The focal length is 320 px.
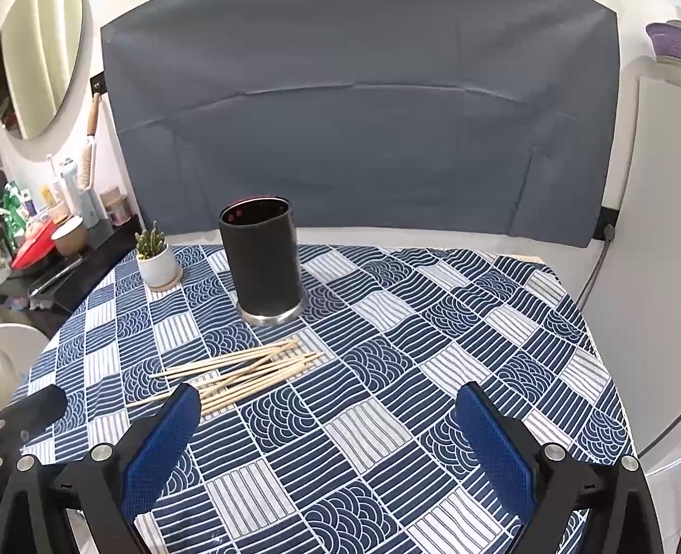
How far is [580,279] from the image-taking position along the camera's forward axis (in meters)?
0.68

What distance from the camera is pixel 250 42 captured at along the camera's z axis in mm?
468

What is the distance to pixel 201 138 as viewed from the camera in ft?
1.95

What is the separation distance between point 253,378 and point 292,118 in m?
0.48

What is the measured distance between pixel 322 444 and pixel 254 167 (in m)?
0.55

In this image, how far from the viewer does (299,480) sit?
0.27 m

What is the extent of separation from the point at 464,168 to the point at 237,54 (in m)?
0.50

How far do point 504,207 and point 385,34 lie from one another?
1.398 ft

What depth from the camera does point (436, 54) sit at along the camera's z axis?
455mm

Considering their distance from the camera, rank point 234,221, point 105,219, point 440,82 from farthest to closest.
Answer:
1. point 105,219
2. point 440,82
3. point 234,221

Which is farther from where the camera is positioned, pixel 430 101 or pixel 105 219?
pixel 105 219

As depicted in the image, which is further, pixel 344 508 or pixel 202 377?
pixel 202 377

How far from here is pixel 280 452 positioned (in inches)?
11.72

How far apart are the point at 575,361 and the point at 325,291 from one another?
0.42m

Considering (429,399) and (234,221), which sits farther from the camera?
(234,221)

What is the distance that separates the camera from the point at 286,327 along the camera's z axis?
18.01 inches

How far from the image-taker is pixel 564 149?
50.6cm

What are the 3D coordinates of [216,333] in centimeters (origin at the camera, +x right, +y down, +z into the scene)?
(-18.6, 8.5, 44.6)

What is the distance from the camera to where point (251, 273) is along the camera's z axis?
16.39 inches

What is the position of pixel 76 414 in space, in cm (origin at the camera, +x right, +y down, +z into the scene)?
(-38.4, 19.4, 30.6)

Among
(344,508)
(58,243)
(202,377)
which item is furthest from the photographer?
(58,243)

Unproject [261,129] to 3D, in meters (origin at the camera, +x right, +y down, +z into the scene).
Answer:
(-0.155, -0.300, 0.577)

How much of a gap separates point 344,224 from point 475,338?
15.10 inches
